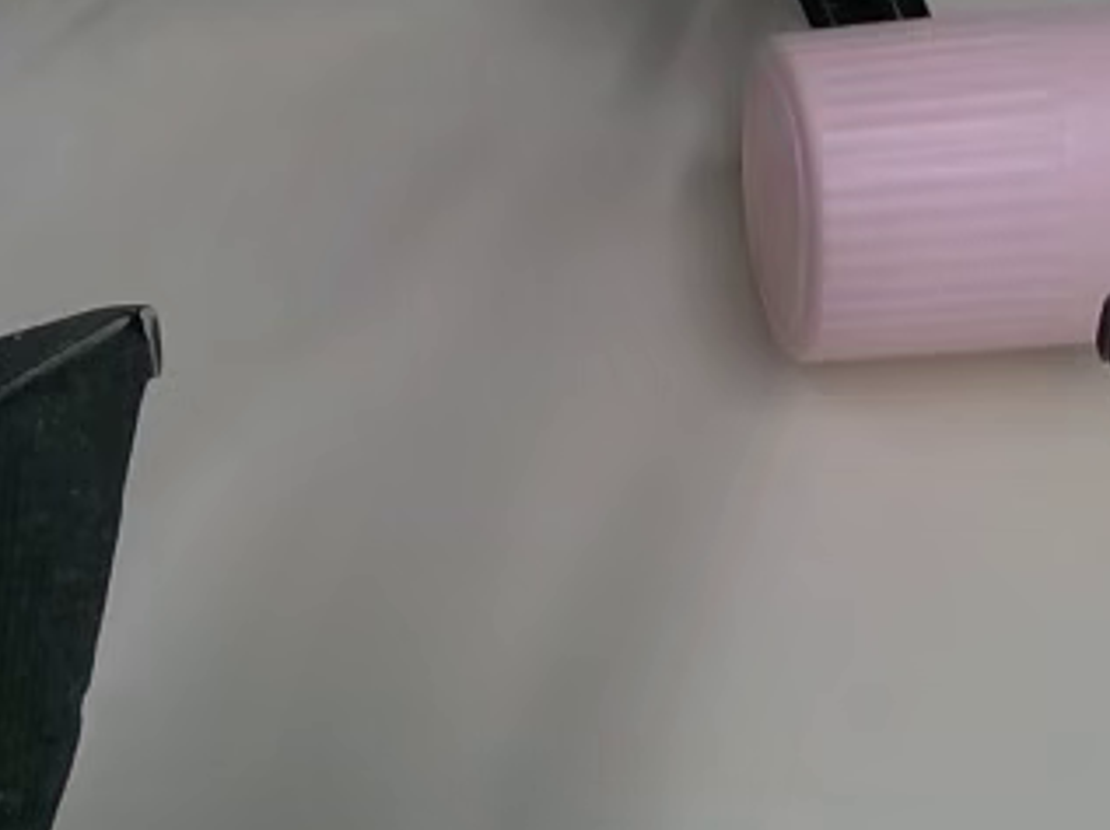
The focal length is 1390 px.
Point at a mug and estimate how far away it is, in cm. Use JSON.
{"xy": [1003, 173], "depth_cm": 27.4}
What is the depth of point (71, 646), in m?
0.08
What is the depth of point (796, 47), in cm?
29.2
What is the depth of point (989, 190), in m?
0.27
